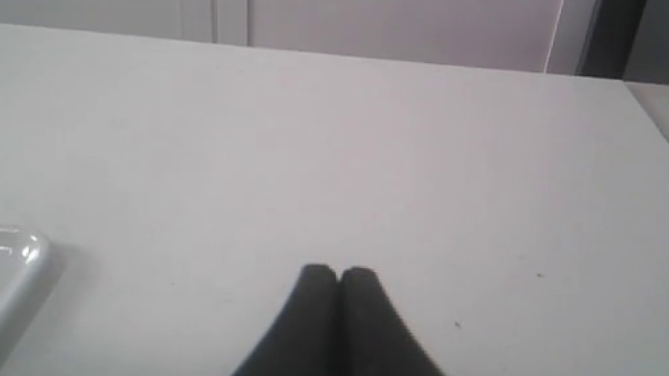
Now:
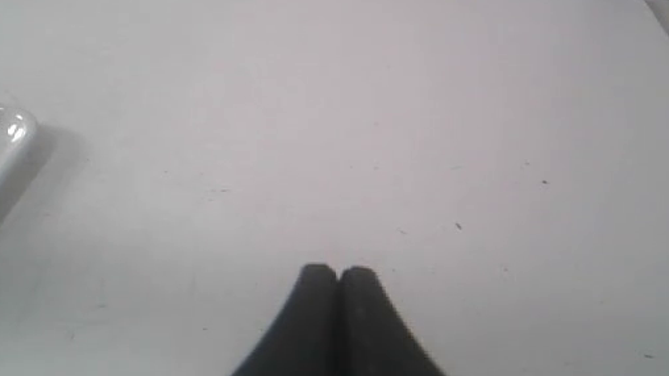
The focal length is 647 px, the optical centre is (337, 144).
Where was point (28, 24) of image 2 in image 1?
[42, 144]
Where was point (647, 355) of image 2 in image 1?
out of view
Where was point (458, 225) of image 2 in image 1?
[458, 324]
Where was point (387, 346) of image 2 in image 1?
on the gripper
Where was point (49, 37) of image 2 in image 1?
[62, 156]
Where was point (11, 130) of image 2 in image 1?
[25, 251]
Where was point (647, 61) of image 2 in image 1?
[631, 148]
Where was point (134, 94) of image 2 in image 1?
[143, 207]
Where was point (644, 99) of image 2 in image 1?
[631, 186]
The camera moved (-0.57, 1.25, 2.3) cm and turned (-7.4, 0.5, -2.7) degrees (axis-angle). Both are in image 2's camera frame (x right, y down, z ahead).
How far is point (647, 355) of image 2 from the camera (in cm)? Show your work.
Same point in image 1: out of view, so can't triangulate
Depth by eye ≈ 31.5 cm
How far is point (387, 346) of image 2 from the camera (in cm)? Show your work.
Same point in image 1: it moves with the camera, so can't triangulate
Depth by eye ≈ 8.7 cm
